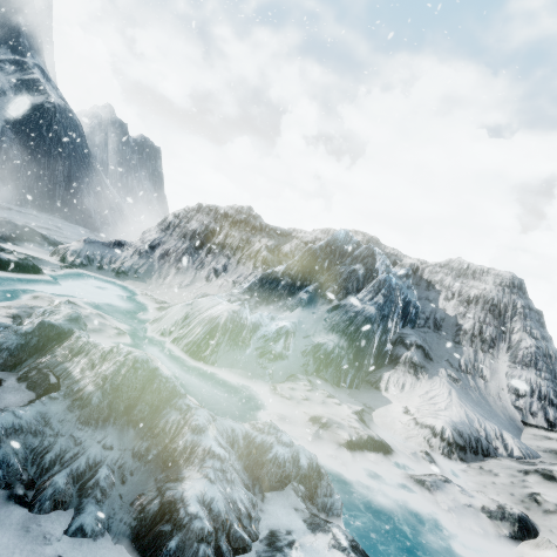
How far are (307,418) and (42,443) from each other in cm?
522

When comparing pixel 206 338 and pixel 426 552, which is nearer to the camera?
pixel 426 552

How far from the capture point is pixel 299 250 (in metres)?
19.1

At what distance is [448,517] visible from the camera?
6.00 metres

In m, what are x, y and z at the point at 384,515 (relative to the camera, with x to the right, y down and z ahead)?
(1.59, 3.59, 5.75)

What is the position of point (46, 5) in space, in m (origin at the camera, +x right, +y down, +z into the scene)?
(-31.73, -37.24, 49.95)

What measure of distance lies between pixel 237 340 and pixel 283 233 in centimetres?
1110

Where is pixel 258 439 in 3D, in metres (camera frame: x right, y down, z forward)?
(-0.26, 2.06, 4.79)

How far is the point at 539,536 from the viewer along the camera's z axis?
6064 mm

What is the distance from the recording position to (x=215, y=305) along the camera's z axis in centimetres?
1068

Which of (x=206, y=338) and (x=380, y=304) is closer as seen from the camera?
(x=206, y=338)

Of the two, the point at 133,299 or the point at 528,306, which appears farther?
the point at 528,306

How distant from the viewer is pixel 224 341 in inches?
366

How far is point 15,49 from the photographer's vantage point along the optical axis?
39950 millimetres

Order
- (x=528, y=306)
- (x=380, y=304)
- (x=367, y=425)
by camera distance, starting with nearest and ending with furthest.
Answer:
(x=367, y=425) → (x=380, y=304) → (x=528, y=306)

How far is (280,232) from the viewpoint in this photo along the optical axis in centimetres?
1984

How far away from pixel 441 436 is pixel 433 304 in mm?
7718

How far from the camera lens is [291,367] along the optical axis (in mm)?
10186

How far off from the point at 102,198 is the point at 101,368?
38220 millimetres

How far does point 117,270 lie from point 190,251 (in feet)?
11.5

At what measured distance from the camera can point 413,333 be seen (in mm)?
13429

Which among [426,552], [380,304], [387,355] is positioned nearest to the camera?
[426,552]

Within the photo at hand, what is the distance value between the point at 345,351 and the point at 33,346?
28.7 feet
